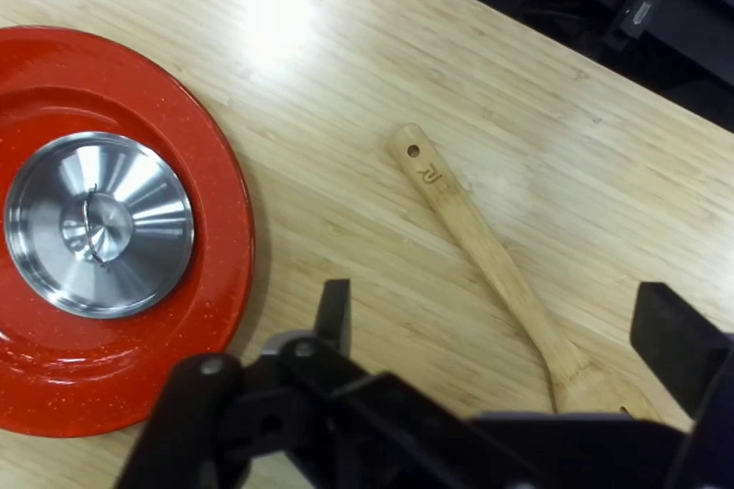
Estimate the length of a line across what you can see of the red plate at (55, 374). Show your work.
True size ≈ 24.5 cm
Opposite edges: (98, 37), (98, 433)
Size in pixels = 433 − 37 = 396 px
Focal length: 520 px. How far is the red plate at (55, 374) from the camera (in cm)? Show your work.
Distance = focal length × true size / size in pixels = 520 × 24.5 / 396 = 32.2 cm
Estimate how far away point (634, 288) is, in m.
0.351
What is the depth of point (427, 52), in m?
0.336
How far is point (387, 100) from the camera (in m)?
0.339
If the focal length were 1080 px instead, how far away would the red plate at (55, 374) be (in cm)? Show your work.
Distance = focal length × true size / size in pixels = 1080 × 24.5 / 396 = 66.8 cm
